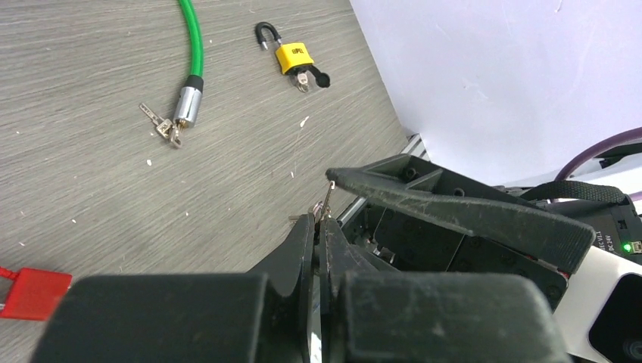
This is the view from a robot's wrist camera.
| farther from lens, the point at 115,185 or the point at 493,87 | the point at 493,87 |
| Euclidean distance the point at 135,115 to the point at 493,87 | 62 centimetres |
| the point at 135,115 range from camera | 32 centimetres |
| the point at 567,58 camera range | 55 centimetres |
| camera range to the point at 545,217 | 15 centimetres |
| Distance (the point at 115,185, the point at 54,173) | 4 centimetres |
